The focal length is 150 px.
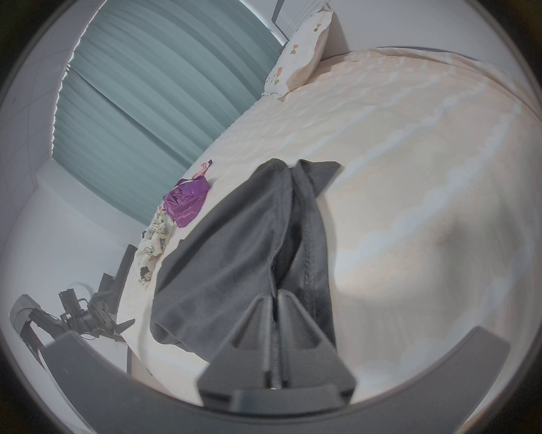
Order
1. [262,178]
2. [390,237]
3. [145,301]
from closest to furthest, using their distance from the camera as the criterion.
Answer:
[390,237] < [262,178] < [145,301]

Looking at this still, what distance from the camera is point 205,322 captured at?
0.407 feet

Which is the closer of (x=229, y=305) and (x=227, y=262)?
(x=229, y=305)

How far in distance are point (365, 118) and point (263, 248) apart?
0.680ft

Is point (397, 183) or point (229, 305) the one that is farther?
point (229, 305)

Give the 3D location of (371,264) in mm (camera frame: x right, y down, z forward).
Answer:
(66, 31, 82)

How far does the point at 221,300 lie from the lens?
130mm

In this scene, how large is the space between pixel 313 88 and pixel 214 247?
1.613 ft

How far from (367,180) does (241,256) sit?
138 millimetres

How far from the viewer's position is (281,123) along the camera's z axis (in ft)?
1.028

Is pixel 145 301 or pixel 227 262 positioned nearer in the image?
pixel 227 262

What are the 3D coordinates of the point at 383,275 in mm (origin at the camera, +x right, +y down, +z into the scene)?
(70, 36, 74)

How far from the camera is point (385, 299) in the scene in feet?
0.217

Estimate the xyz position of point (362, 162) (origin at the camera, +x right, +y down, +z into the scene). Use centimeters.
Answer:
(9.0, -5.4, 12.5)

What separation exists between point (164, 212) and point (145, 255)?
0.177 metres

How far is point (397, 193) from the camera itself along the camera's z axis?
3.54 inches

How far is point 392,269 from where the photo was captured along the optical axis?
2.82 inches

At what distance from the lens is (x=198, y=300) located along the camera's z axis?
141mm

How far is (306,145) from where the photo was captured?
0.199 metres

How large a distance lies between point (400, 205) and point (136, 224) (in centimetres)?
324.1

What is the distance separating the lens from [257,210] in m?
0.156

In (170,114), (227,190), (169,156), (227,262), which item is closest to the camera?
(227,262)

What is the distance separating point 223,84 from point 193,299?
1630mm
